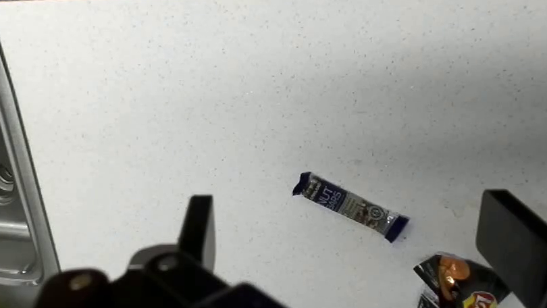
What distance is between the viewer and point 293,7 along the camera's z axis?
0.639 meters

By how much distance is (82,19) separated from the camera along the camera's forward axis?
0.712 m

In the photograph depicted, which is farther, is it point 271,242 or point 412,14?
point 271,242

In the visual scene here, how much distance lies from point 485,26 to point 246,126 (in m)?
0.329

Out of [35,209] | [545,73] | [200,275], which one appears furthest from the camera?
[35,209]

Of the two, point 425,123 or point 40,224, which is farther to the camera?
point 40,224

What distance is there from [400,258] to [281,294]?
20.3 cm

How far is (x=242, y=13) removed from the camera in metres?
0.655

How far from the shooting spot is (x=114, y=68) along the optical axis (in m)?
0.727

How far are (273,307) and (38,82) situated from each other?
2.569ft

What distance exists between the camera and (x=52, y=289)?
104 mm

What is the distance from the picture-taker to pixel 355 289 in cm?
77.5

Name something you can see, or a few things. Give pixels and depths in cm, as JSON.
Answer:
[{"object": "crumpled black-and-orange packet", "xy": [469, 287], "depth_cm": 73.2}, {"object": "slim chocolate bar", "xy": [351, 207], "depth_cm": 72.4}, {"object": "white speckled tabletop", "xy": [141, 120], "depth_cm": 74.8}]

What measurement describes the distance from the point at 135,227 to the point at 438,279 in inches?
19.21

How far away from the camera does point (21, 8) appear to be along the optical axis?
2.391 ft

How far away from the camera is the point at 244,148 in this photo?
0.726m

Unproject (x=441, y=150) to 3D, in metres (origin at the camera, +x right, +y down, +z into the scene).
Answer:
(0.221, -0.005, 0.665)

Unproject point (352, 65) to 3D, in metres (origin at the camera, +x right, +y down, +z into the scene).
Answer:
(0.102, -0.114, 0.648)
